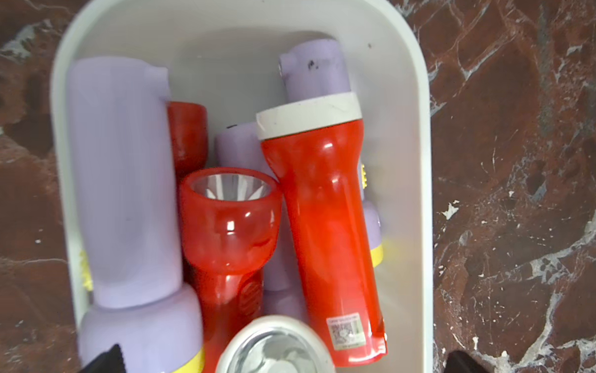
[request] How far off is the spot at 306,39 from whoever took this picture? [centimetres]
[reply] 18.5cm
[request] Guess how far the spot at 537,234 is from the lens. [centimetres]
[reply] 26.9cm
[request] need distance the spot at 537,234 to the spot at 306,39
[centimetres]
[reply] 22.8cm
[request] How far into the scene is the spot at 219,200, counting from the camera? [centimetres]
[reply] 13.6cm
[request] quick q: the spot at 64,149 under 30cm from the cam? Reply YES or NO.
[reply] YES
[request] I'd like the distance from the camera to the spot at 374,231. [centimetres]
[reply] 18.9cm
